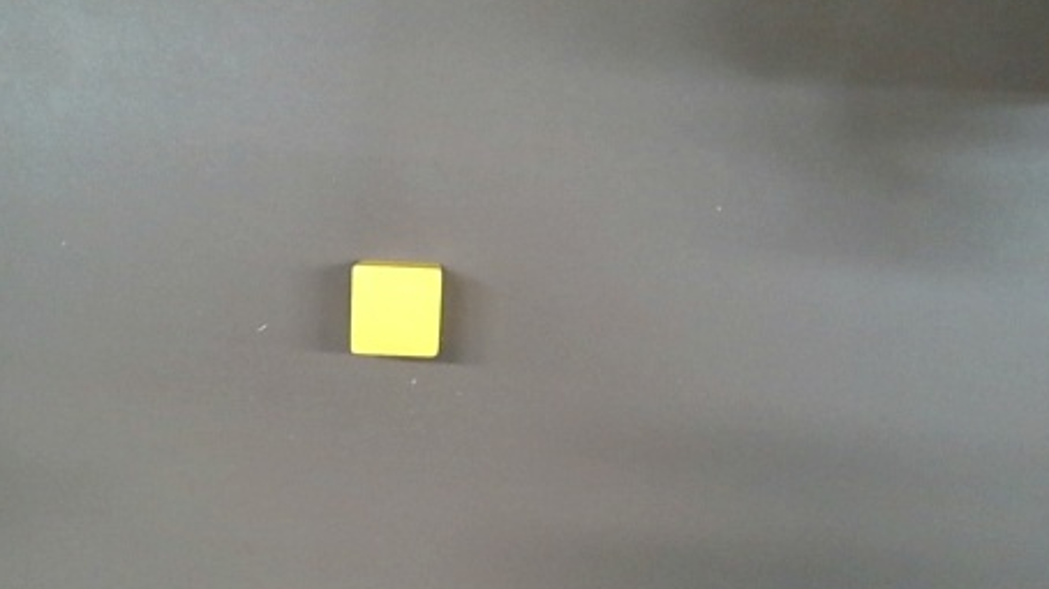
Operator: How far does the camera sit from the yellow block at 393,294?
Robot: around 0.502 meters
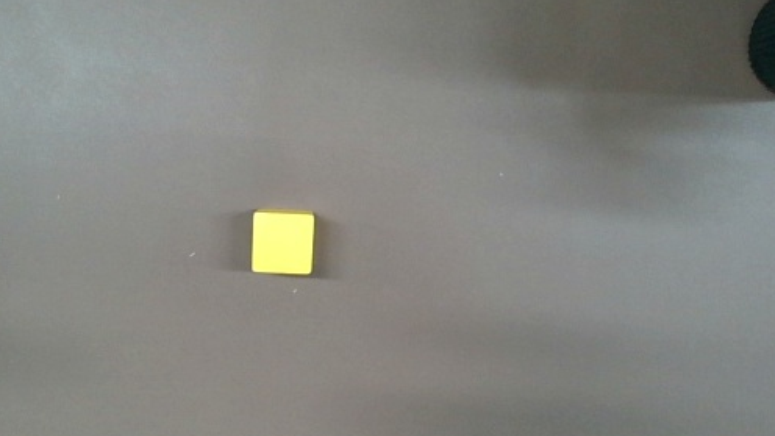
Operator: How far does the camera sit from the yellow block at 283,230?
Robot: around 0.502 meters
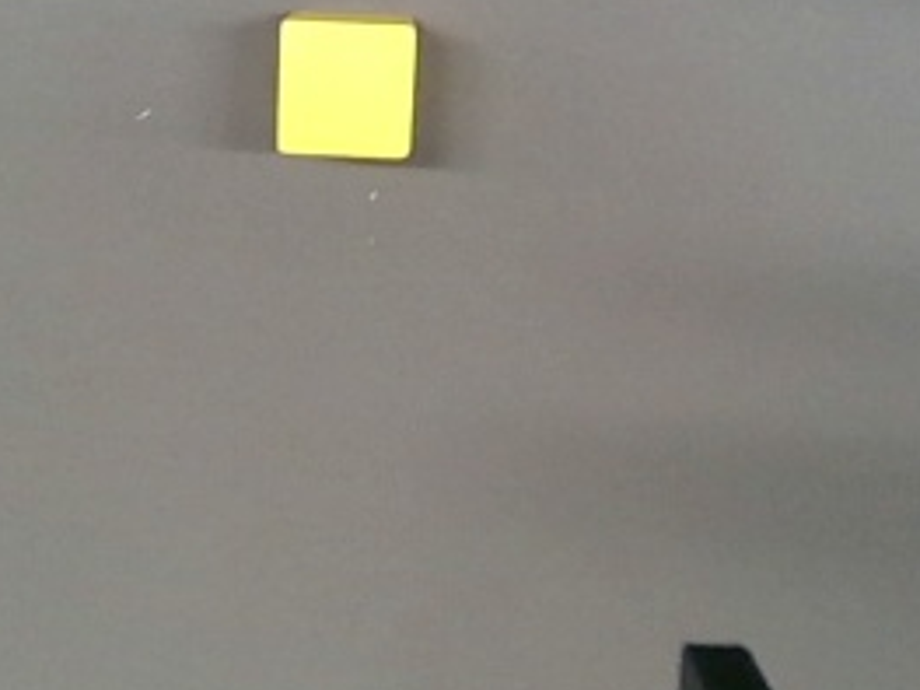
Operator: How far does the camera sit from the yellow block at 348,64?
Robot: around 0.503 meters
